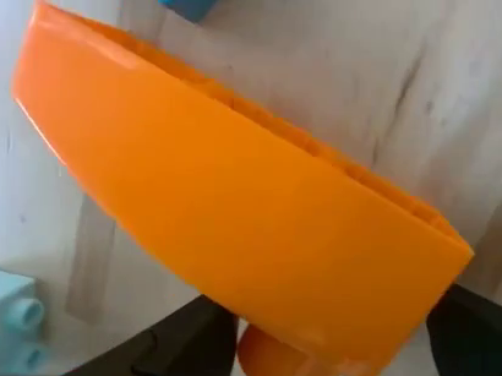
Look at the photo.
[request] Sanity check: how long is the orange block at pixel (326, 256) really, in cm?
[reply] 9.3 cm
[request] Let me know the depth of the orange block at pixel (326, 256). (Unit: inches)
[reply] 2.7 in
